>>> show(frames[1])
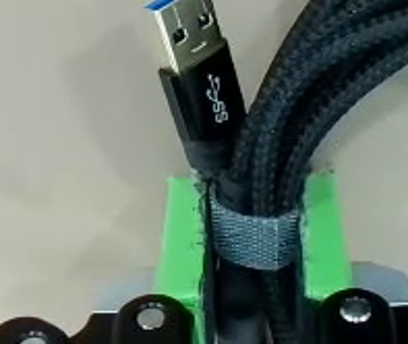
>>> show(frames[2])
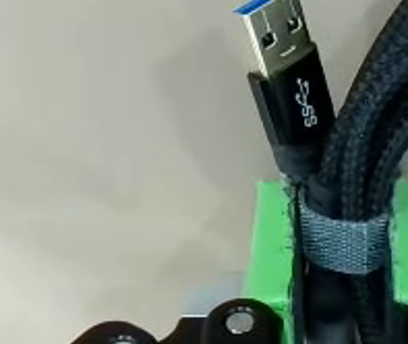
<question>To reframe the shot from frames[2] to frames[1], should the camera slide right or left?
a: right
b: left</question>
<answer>a</answer>
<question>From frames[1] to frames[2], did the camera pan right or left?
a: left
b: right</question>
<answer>a</answer>
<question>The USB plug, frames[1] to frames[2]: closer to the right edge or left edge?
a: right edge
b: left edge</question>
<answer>a</answer>
